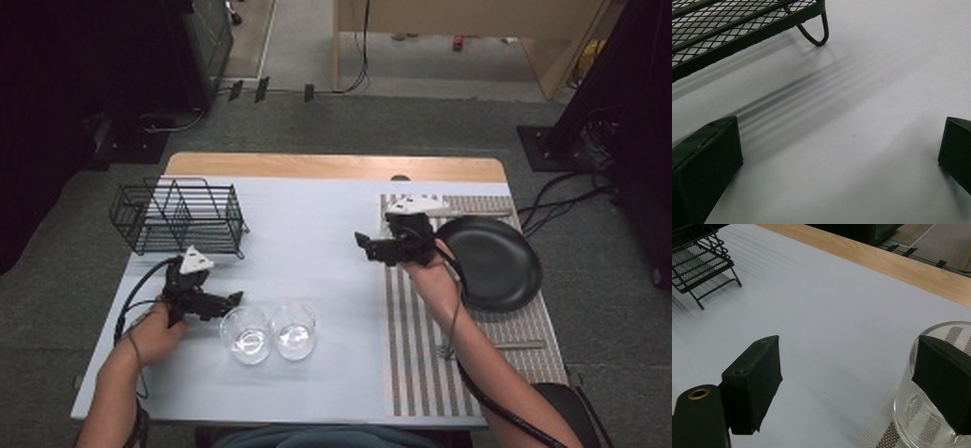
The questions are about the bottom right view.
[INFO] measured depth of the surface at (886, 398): 185 mm
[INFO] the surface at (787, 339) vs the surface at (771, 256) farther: the surface at (771, 256)
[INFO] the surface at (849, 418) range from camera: 178 mm
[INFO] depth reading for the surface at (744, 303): 291 mm
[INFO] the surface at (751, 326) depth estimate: 262 mm
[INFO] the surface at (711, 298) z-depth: 307 mm
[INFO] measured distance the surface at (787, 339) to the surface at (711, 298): 150 mm
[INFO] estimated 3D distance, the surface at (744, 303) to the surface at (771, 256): 122 mm
